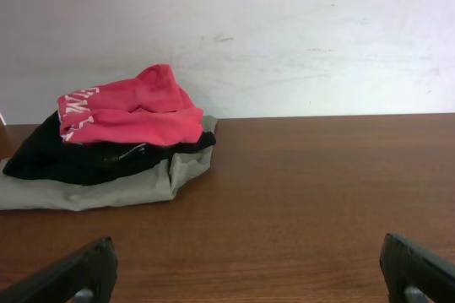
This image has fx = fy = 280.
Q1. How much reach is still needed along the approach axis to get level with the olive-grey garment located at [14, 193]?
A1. 9.2 in

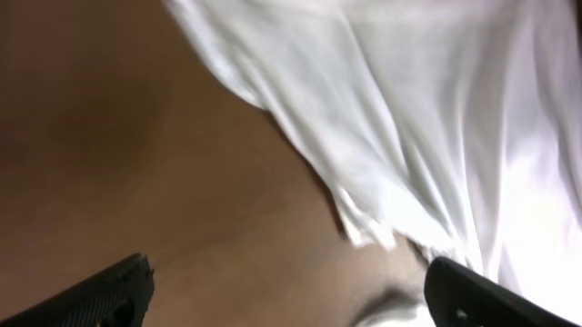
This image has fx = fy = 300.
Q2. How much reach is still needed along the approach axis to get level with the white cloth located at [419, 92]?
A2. 8.5 in

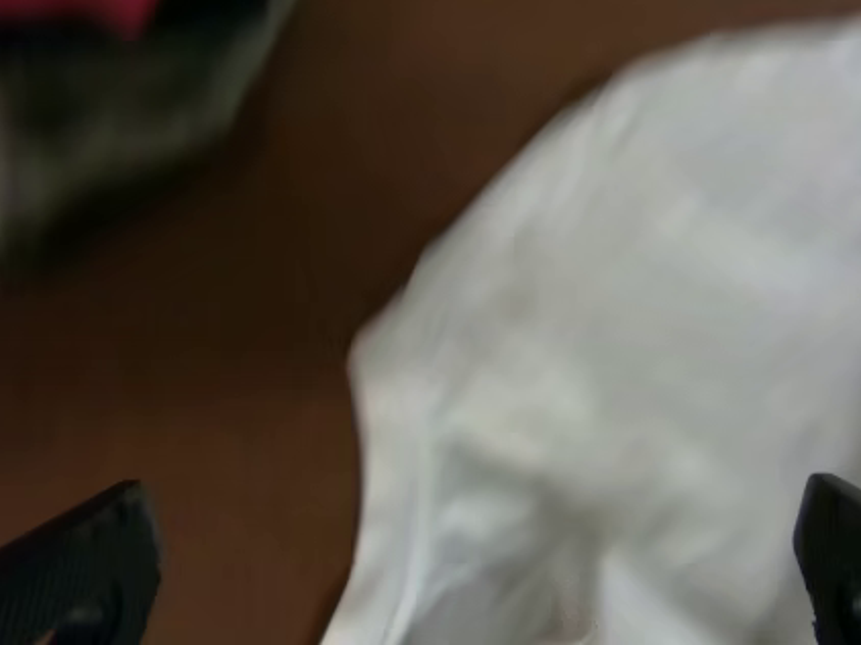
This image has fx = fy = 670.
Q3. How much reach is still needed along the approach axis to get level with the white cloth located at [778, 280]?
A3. 5.6 in

